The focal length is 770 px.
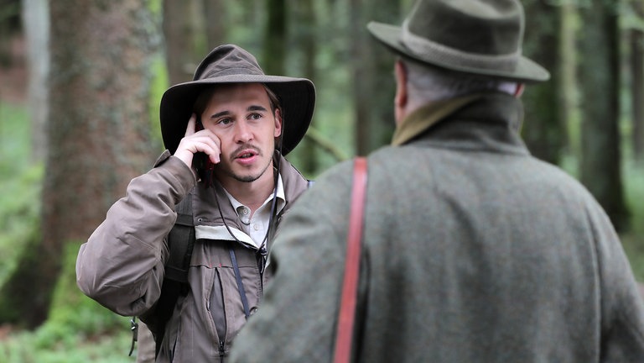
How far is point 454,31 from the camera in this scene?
226cm

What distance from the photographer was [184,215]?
11.2ft

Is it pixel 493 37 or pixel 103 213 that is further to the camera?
pixel 103 213

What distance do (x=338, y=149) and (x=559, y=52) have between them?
608cm

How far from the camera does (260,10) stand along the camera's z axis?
3097 centimetres

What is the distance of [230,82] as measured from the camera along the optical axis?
3602mm

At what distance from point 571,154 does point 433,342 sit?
25.2 meters

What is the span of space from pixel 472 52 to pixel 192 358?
1725mm

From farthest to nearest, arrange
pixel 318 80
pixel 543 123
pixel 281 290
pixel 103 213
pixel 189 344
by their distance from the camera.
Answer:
pixel 318 80
pixel 543 123
pixel 103 213
pixel 189 344
pixel 281 290

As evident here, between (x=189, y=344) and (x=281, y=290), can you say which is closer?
(x=281, y=290)

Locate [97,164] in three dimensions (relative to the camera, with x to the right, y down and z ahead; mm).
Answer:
(-2233, -171, 7660)

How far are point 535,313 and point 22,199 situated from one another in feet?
48.3

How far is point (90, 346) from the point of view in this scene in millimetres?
7160

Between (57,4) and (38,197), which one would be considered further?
(38,197)

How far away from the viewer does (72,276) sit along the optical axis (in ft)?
24.9

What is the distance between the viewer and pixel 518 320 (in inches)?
86.7

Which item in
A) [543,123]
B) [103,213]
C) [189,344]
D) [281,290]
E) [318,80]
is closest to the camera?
[281,290]

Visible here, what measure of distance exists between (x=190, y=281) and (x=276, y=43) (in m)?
13.8

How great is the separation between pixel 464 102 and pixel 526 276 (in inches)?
21.3

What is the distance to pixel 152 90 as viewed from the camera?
7789 mm

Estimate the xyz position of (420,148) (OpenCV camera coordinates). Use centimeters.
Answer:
(29, -10, 230)

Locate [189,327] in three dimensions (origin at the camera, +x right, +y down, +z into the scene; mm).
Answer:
(-553, 605, 3199)

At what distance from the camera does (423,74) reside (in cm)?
233
